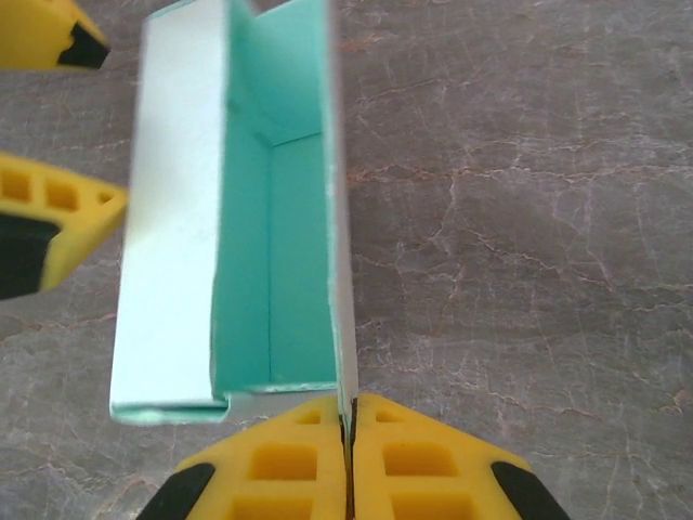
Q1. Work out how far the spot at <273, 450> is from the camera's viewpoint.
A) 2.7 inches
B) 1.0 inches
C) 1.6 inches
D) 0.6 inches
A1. A

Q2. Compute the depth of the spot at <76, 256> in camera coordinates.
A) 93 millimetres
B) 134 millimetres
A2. B

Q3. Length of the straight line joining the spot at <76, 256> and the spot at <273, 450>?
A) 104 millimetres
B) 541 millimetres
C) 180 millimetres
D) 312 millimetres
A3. A

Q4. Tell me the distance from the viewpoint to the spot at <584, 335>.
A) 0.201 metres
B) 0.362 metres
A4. A

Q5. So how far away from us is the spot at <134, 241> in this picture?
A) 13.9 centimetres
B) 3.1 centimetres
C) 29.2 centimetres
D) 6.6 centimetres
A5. A

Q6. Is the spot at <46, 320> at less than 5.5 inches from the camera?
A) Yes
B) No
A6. B

